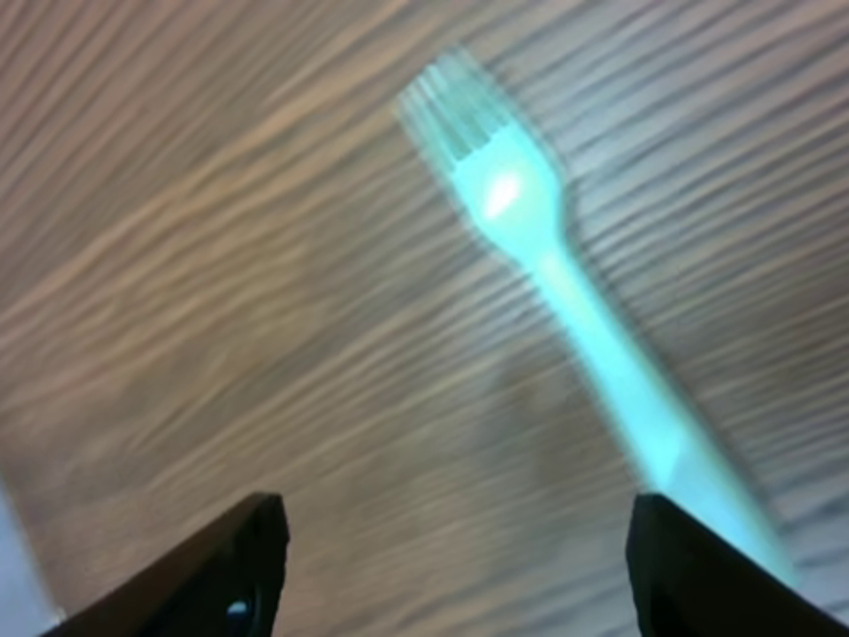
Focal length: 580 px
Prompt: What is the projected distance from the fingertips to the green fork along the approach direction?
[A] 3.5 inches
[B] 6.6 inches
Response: A

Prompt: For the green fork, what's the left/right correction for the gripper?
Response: 0.3 inches right

